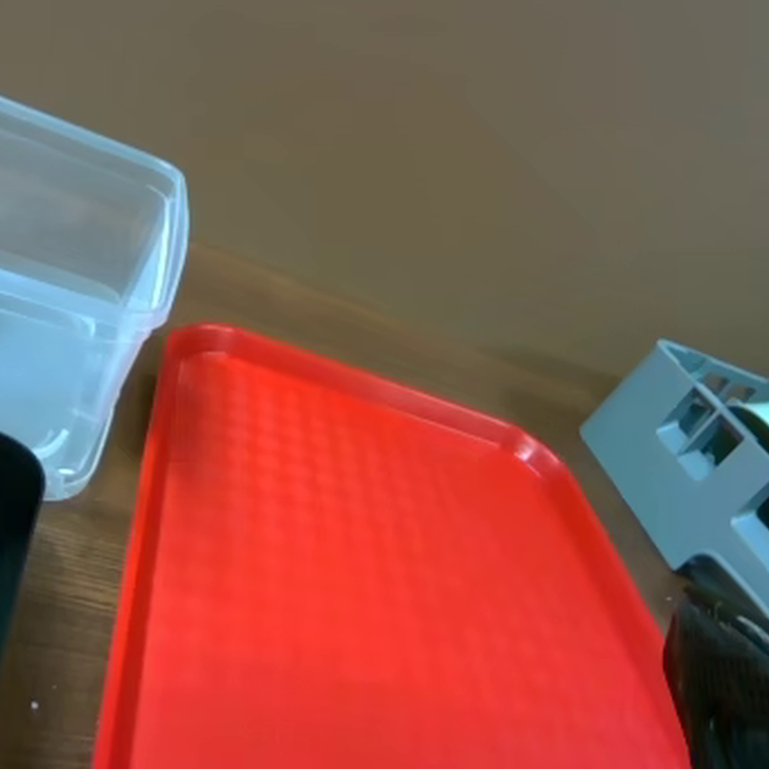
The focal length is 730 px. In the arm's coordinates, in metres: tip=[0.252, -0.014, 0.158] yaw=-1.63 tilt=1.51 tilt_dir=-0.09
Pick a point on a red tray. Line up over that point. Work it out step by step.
Red tray: pixel (384, 612)
Spot straight below the gripper: below the image
Gap right in the image ≈ 0.115 m
Gap up in the image ≈ 0.178 m
Image right, in the arm's axes = (cos(yaw), sin(yaw)) = (cos(-1.63), sin(-1.63)) = (-0.059, -0.998)
Image up, in the arm's axes = (-sin(yaw), cos(yaw)) = (0.998, -0.059)
Move = gap right × image right + gap up × image up = 0.115 × (-0.059, -0.998) + 0.178 × (0.998, -0.059) = (0.171, -0.125) m
Goal = tip + move = (0.252, -0.014) + (0.171, -0.125) = (0.423, -0.139) m
Distance to move = √(0.171² + (-0.125)²) = 0.212 m
Lined up already (within 0.02 m)? 0.212 ≥ 0.02, so no
